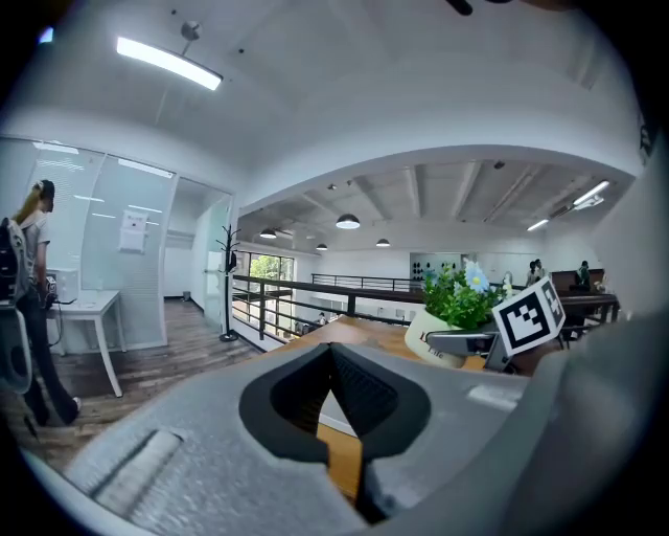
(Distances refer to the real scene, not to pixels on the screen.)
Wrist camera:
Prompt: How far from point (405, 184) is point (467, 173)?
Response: 1.77 m

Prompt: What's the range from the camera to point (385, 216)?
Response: 6.30 m

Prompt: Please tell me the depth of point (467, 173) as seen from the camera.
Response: 2.91 m

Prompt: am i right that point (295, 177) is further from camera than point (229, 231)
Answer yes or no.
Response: no

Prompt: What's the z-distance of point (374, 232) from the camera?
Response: 7.35 m

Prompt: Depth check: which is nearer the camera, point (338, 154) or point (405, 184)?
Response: point (338, 154)

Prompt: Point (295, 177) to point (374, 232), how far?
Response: 6.08 m

